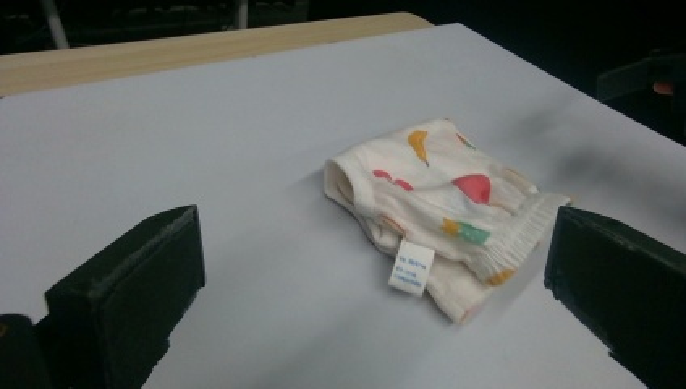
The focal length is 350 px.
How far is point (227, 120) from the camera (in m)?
0.278
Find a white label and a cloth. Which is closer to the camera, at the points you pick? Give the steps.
White label: pixel (411, 266), depth ≈ 20.0 cm
Cloth: pixel (440, 198), depth ≈ 23.2 cm
Comparison: 20.0 < 23.2
Closer to the camera: white label
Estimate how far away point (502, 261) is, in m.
0.198
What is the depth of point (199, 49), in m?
0.384
